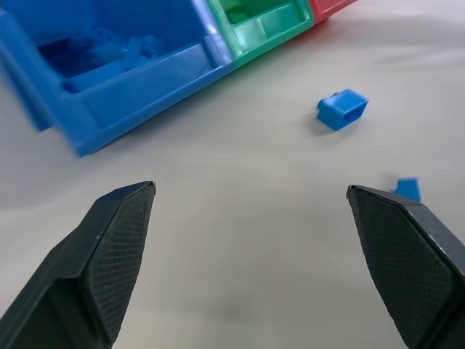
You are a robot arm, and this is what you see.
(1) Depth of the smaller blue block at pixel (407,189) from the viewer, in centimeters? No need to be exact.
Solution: Approximately 15 centimeters
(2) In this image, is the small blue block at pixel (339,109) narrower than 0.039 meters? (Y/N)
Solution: Y
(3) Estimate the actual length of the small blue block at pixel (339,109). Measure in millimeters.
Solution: Approximately 37 millimeters
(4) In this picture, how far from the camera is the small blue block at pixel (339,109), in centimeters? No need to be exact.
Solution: Approximately 20 centimeters
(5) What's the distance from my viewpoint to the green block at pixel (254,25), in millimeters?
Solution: Approximately 220 millimeters
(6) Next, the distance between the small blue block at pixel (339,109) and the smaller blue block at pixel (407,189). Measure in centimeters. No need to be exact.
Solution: Approximately 8 centimeters
